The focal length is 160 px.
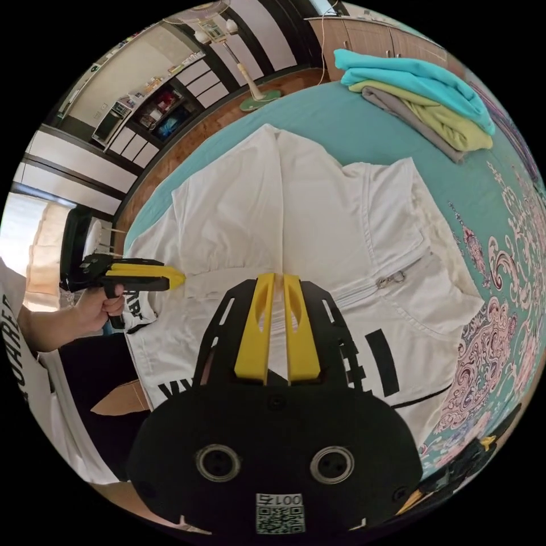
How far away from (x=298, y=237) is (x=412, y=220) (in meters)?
0.150

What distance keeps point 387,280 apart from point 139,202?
2.878m

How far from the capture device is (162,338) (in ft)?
0.820

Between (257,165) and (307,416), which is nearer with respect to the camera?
(307,416)

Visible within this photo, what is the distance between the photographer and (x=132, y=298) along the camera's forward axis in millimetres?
288

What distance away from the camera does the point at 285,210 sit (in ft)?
0.667

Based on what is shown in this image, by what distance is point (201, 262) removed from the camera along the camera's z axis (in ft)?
0.783

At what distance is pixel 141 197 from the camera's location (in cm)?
168.6

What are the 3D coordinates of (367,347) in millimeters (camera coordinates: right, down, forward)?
(109, 82, 157)

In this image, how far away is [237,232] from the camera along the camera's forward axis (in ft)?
0.734

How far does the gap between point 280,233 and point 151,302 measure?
291 millimetres

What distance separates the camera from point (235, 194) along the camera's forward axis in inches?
9.18

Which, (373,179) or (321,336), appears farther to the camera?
(373,179)

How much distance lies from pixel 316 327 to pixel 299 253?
13.0 cm

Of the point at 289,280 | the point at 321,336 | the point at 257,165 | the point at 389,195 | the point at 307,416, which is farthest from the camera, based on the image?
the point at 257,165

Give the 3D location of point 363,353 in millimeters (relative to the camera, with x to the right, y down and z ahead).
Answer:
(106, 89, 158)

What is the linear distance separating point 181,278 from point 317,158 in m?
0.281

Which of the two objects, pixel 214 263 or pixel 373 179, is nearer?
pixel 373 179

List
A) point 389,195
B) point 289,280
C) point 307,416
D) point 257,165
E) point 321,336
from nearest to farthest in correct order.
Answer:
1. point 307,416
2. point 321,336
3. point 289,280
4. point 389,195
5. point 257,165

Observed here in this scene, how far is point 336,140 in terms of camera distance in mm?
204

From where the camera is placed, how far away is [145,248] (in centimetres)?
30.0

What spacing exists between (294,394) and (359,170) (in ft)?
0.791

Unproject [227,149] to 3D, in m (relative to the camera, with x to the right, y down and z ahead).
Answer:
(-0.107, -0.290, 0.285)
